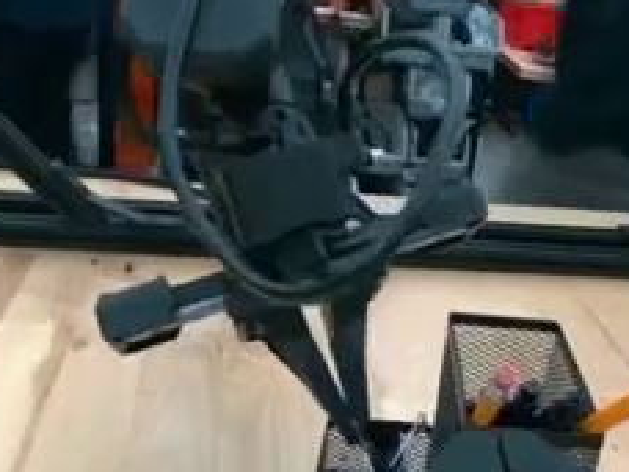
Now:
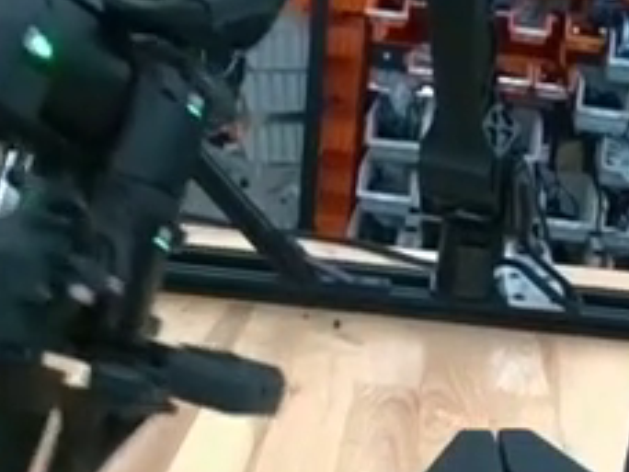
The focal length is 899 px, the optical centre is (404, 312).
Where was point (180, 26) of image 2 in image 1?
moved
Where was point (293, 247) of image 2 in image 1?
[76, 186]
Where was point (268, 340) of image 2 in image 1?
[51, 290]
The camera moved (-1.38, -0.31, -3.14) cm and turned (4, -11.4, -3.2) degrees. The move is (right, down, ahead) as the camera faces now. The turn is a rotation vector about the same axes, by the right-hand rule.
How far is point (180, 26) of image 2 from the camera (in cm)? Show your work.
Same point in image 1: it moved, so can't triangulate
Depth ≈ 35.0 cm
